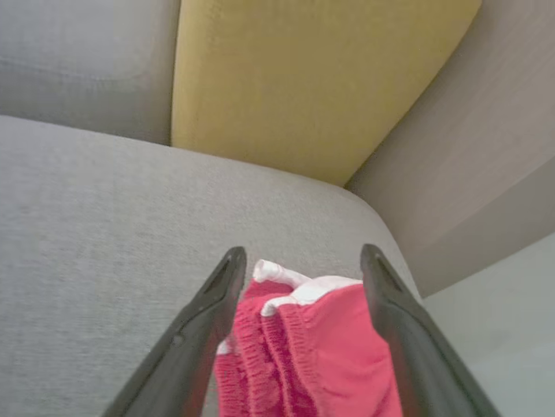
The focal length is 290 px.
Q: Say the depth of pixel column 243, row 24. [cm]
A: 29.5 cm
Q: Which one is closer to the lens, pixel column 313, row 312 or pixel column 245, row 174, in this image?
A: pixel column 313, row 312
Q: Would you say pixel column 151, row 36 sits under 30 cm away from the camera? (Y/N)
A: N
